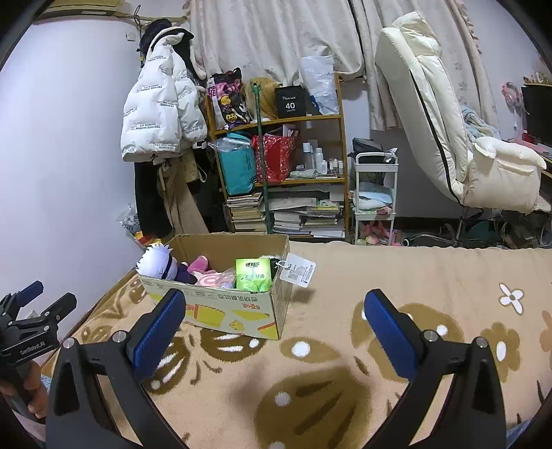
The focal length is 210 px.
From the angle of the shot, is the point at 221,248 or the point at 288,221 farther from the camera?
the point at 288,221

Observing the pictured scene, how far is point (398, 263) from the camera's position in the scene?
1.376ft

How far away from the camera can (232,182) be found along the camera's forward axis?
112.0 centimetres

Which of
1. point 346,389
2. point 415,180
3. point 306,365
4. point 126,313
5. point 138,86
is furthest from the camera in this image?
point 415,180

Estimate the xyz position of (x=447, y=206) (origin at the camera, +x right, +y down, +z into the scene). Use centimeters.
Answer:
(121.4, -16.2, 113.4)

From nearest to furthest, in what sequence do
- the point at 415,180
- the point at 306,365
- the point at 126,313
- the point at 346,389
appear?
the point at 346,389
the point at 306,365
the point at 126,313
the point at 415,180

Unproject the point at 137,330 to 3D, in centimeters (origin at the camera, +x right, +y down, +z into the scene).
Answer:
(-5.5, 4.1, 6.6)

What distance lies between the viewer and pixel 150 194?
1.01 metres

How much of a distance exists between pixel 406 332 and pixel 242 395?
0.27 meters

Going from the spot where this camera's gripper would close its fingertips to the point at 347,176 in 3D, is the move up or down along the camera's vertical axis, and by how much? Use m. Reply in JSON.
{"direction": "up", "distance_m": 0.301}

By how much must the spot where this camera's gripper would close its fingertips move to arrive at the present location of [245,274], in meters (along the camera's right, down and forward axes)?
(-0.044, 0.030, 0.177)

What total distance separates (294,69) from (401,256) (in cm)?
105.0

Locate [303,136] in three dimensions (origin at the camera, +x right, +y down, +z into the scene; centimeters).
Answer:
(17.1, -55.8, 119.7)

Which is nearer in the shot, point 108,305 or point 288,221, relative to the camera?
point 108,305

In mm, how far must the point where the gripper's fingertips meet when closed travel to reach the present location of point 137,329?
85

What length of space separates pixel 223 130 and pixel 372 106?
2.758ft

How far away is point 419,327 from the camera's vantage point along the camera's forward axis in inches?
10.35

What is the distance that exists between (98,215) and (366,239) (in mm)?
1552

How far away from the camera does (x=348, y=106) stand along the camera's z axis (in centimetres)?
107.2

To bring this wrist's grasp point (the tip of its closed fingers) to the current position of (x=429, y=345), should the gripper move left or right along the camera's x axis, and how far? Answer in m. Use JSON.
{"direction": "right", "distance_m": 0.056}

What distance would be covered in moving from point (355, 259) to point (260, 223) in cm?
82.0

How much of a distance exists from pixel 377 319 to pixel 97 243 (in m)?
1.38

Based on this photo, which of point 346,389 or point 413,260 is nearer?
point 346,389

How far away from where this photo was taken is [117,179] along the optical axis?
102.4 centimetres

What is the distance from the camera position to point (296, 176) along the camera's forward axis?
1.11 meters

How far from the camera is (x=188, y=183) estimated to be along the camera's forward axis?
116.0 cm

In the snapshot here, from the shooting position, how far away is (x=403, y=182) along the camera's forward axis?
46.24 inches
